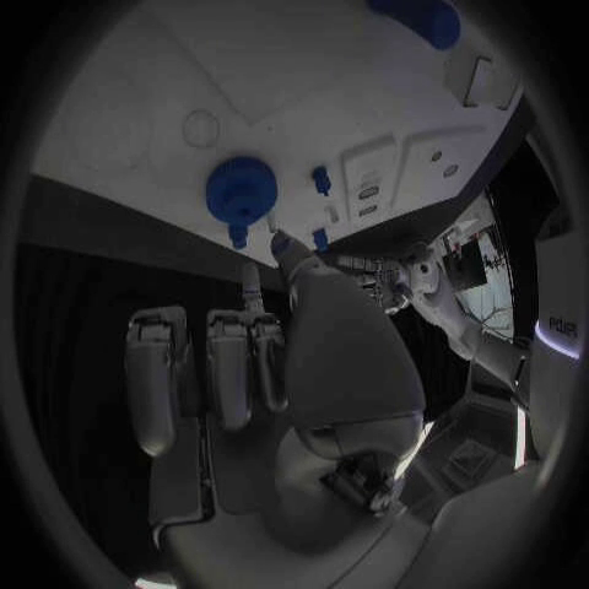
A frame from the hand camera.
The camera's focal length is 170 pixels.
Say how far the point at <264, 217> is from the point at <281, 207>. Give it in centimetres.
About 2.2 centimetres
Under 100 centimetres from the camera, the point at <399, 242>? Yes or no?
Yes
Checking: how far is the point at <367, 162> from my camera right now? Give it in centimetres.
About 12.2 centimetres
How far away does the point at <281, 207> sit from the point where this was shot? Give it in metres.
About 0.173 metres
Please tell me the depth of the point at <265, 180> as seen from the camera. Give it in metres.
About 0.115 metres
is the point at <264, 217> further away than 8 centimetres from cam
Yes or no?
Yes
